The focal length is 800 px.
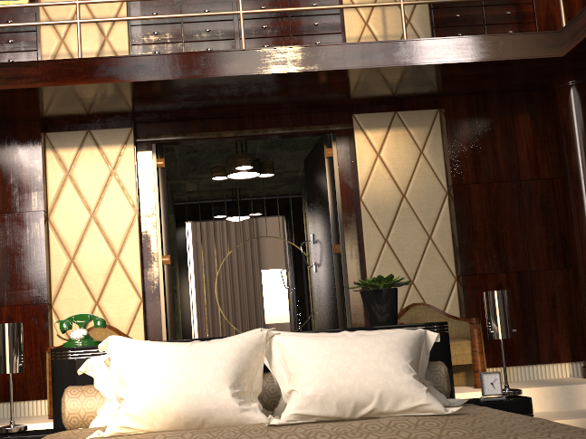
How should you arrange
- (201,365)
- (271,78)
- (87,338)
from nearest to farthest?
(201,365) → (87,338) → (271,78)

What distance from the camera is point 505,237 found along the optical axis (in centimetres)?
541

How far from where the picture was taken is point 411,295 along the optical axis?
5.38 meters

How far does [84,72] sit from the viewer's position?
4.67 metres

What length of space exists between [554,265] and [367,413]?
3470mm

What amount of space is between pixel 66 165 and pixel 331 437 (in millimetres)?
3911

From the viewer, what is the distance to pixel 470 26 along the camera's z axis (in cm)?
579

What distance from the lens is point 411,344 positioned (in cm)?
245

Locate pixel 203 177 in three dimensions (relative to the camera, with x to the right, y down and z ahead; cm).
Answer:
(-80, -37, 711)

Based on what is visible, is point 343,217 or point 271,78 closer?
point 271,78

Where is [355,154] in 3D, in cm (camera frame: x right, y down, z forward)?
(42, -44, 554)

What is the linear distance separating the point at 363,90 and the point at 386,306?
2375 millimetres

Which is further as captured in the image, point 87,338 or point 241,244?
point 241,244

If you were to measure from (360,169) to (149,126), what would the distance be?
4.85ft

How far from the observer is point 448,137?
549 centimetres

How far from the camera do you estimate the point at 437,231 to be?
547 cm

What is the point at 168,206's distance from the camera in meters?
7.05

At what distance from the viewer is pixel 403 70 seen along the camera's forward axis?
194 inches

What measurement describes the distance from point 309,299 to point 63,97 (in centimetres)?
321

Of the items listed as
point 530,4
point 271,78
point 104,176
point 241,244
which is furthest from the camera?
point 241,244

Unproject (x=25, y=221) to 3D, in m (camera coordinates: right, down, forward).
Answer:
(-1.74, 0.01, 5.14)

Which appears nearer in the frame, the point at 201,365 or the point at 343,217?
the point at 201,365

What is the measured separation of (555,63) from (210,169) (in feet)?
10.1
